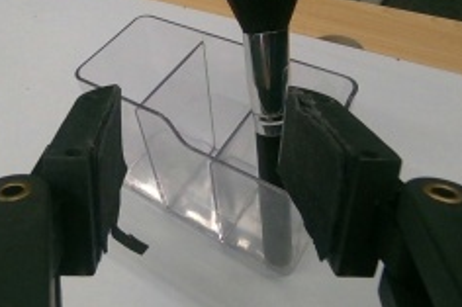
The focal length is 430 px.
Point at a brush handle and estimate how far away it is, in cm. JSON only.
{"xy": [275, 204], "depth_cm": 18.3}
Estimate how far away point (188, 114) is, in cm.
26.3
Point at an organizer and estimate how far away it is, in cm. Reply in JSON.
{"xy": [177, 104], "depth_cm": 24.2}
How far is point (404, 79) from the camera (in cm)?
32.4
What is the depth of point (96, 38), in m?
0.416
